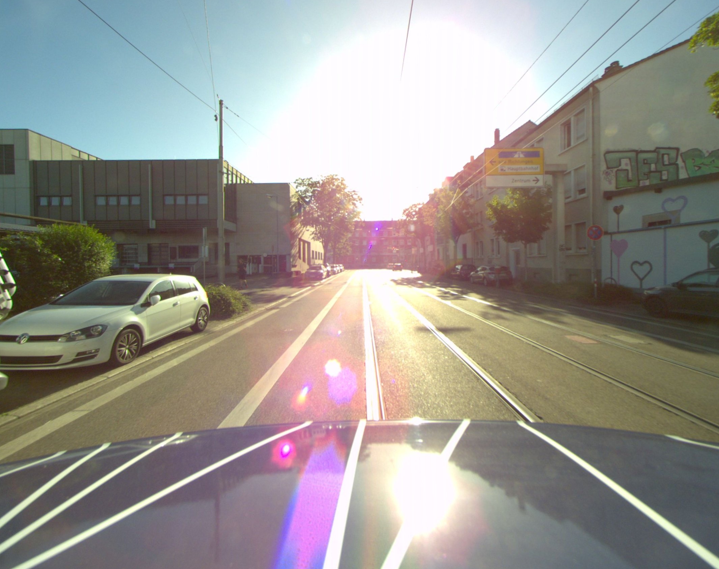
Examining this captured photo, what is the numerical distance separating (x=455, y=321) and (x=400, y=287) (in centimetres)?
1145

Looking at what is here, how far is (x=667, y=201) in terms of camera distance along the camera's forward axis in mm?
12245

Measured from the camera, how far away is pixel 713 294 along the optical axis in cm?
737

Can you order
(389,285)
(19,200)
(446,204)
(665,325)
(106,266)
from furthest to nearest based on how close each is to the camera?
(19,200) > (446,204) > (389,285) > (106,266) > (665,325)

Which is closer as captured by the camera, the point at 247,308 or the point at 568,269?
the point at 247,308

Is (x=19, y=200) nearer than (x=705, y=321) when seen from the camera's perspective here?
No

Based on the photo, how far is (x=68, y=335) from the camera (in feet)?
15.2

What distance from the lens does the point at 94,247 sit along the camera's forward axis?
31.0 ft

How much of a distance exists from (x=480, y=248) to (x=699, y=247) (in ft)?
68.7

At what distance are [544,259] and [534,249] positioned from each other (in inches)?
67.6

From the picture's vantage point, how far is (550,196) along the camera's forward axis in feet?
51.5

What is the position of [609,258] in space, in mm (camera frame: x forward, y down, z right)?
(14925, -1329, 12339)

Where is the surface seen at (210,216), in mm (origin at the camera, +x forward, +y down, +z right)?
(34933, -7844, -17075)

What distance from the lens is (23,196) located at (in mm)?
34544

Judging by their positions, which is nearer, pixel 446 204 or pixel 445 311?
pixel 445 311

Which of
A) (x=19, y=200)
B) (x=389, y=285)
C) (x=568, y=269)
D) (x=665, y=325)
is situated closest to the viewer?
(x=665, y=325)

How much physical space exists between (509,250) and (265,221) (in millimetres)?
28296

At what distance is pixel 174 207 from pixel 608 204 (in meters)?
39.4

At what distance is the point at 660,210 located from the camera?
41.2ft

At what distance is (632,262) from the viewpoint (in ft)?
44.8

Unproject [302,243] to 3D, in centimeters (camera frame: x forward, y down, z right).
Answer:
(4638, -625, -867)

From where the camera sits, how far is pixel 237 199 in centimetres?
3836

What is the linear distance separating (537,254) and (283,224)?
28.6 meters
